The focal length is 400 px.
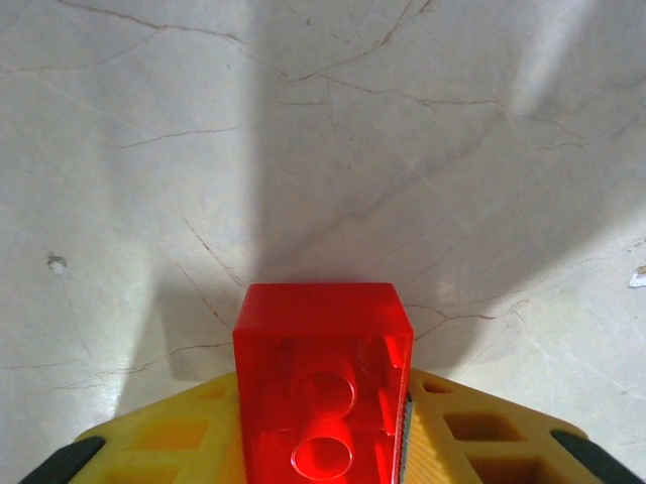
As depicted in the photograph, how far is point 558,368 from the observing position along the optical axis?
10.2cm

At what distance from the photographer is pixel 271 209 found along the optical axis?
0.09 m

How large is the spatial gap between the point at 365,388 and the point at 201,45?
72mm

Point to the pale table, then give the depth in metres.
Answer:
(151,151), 0.080 metres

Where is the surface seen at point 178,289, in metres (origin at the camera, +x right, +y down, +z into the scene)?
(-0.032, 0.011, 0.091)

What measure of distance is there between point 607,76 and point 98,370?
131 mm

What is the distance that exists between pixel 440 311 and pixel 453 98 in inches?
1.89

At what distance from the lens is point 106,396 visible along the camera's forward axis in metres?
0.10

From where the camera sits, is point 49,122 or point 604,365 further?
point 604,365

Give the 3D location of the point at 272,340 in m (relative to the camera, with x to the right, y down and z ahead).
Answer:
(-0.009, 0.018, 0.073)

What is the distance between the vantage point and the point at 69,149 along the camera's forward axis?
7.9 cm

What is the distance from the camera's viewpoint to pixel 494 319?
0.10m

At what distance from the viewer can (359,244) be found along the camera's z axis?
0.09 meters

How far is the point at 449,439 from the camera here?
0.06 m

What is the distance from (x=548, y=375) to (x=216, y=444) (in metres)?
0.09

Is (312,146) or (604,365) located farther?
(604,365)

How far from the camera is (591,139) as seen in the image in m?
0.08
